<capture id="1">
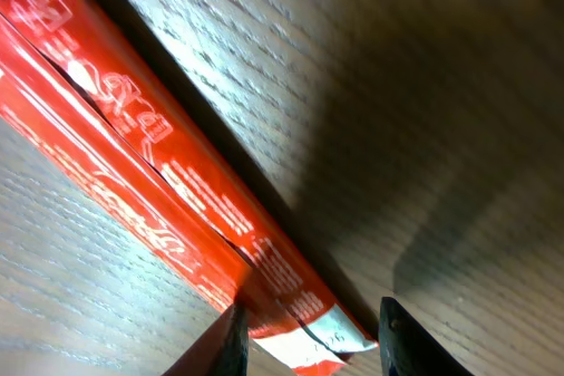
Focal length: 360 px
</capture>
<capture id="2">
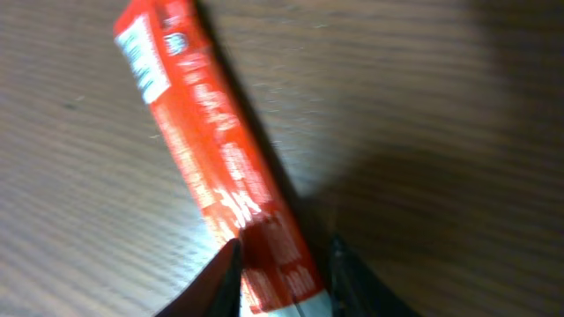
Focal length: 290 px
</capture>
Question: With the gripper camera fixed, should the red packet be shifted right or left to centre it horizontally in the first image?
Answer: right

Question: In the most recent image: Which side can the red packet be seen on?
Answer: left

